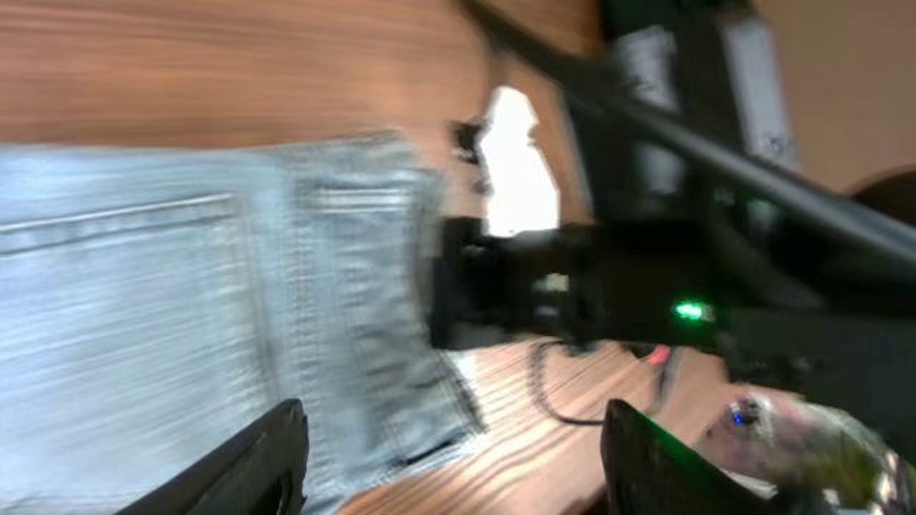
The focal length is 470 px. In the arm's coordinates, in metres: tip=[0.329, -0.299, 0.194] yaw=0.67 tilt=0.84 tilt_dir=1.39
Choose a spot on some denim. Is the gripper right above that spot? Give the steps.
Denim: at (215, 285)
Where the gripper would land: (213, 333)
Error right in the picture ≈ 0.000 m
Error up in the picture ≈ 0.027 m
Picture right, in the arm's axes = (cos(yaw), sin(yaw)) = (cos(0.67), sin(0.67)) = (0.784, 0.621)
Picture up, in the arm's axes = (-sin(yaw), cos(yaw)) = (-0.621, 0.784)
Move = error right · picture right + error up · picture up = 0.000 · (0.784, 0.621) + 0.027 · (-0.621, 0.784) = (-0.017, 0.021) m
New position = tip + move = (0.329, -0.299) + (-0.017, 0.021) = (0.312, -0.278) m
Length of the move = √((-0.017)² + 0.021²) = 0.027 m
Lined up (within 0.02 m)? 0.027 ≥ 0.02, so no
